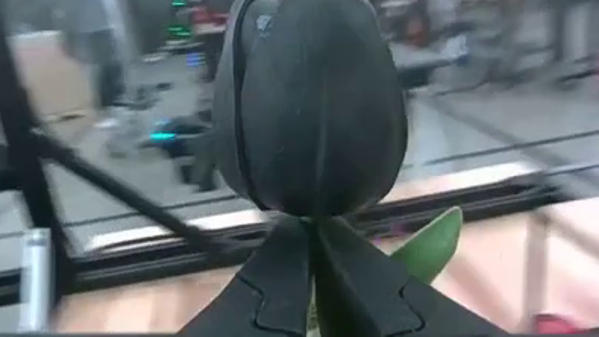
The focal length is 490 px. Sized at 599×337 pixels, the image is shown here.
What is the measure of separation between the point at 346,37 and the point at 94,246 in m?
0.758

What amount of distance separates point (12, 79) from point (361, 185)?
0.602m

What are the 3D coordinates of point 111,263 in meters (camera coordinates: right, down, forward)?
(-0.276, 0.138, 0.704)

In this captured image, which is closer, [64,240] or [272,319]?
[272,319]

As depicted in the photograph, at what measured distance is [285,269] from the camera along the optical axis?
7.8cm

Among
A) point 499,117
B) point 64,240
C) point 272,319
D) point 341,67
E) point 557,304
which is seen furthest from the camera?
point 499,117

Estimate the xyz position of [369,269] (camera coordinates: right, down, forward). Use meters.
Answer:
(0.011, 0.016, 0.079)

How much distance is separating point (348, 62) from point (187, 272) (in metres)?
0.644

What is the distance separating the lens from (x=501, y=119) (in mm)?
3658

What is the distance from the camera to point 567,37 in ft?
12.984

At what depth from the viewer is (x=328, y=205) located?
9.9cm

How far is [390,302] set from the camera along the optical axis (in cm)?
6.8

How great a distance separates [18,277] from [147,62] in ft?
11.144

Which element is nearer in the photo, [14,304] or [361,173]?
[361,173]

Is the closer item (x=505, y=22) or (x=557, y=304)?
(x=557, y=304)

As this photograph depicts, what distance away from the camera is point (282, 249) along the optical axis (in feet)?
0.281

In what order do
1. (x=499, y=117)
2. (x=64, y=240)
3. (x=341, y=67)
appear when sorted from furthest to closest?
(x=499, y=117) → (x=64, y=240) → (x=341, y=67)

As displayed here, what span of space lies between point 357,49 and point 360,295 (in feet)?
0.151

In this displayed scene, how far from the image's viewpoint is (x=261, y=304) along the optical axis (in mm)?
66

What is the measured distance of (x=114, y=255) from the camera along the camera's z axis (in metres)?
0.725

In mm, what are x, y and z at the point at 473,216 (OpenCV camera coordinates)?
(252, 69, 740)

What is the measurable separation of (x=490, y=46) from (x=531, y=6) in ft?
1.347

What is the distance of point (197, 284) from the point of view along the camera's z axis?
66.0cm
